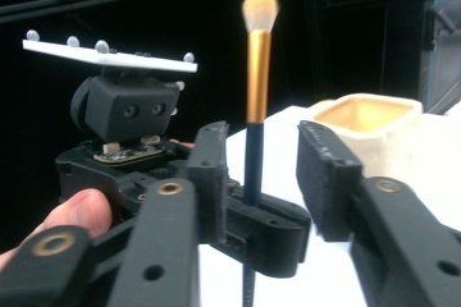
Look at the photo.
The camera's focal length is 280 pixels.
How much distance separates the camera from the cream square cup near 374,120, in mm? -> About 292 mm
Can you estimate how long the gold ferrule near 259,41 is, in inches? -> About 1.1 in
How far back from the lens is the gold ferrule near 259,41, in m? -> About 0.089 m
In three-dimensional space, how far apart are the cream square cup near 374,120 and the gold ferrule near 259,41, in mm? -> About 243 mm
